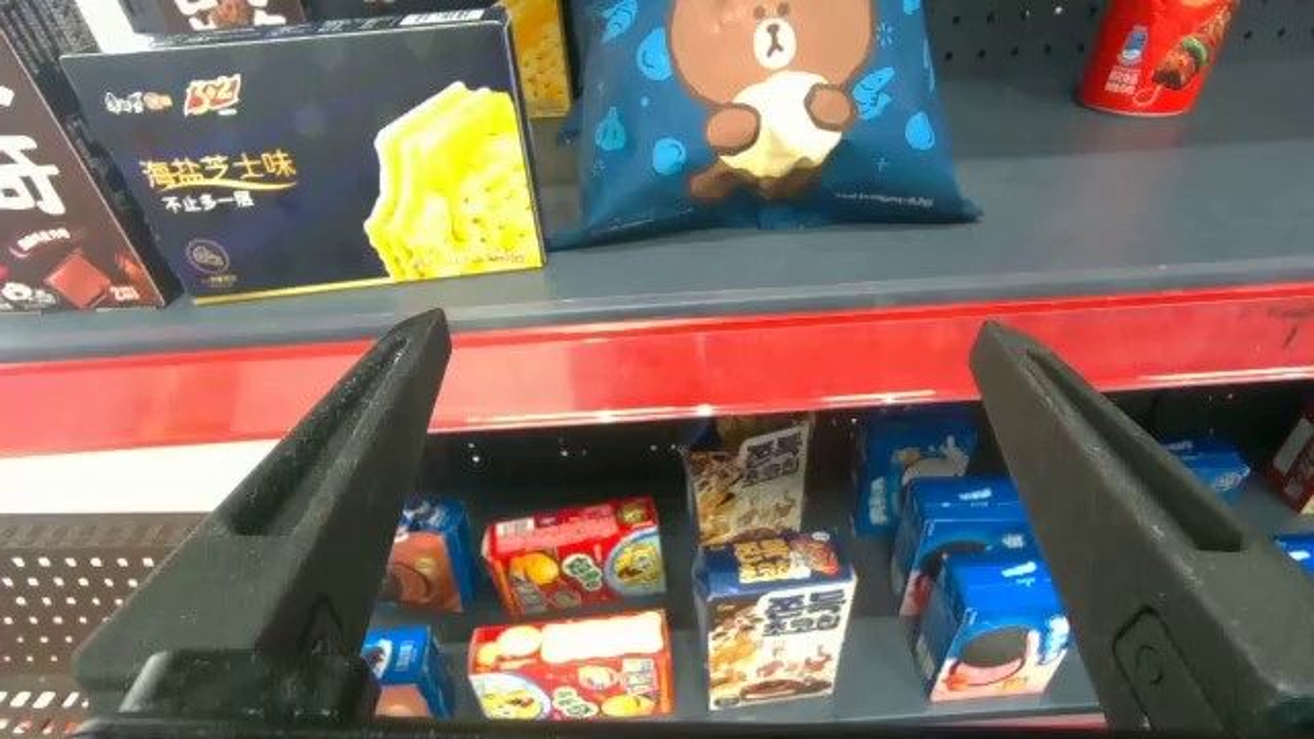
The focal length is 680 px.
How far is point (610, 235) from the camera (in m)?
0.295
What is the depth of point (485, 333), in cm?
26.7
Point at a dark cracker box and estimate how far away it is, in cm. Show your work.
Pixel: (306, 152)
Edge pixels: (123, 176), (525, 134)
Apparent span = √((525 − 123)² + (176 − 134)²) = 404 px
True span ≈ 15.7 cm
Depth = focal length × true span ÷ apparent span = 680 × 15.7 ÷ 404 = 26.4 cm
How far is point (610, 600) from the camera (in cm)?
64.3
